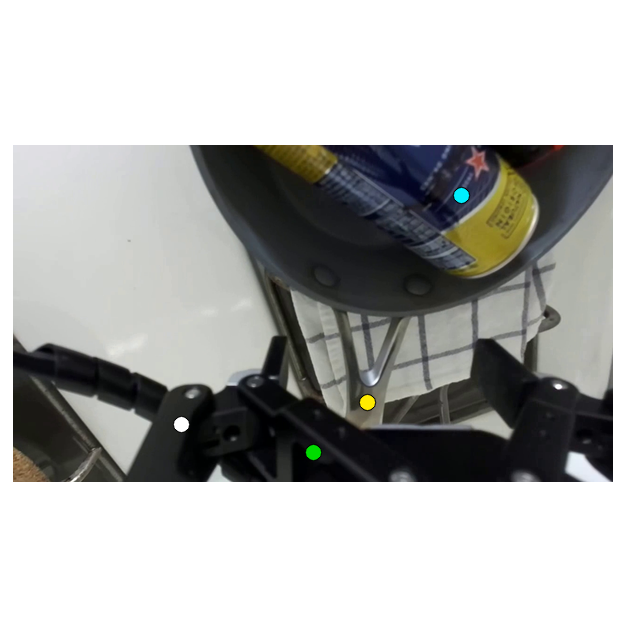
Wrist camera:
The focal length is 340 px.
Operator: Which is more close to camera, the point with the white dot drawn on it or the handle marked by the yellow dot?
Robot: the point with the white dot drawn on it
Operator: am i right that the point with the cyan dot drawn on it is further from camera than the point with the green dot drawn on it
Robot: yes
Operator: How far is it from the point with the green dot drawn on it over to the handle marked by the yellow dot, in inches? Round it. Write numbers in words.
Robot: four inches
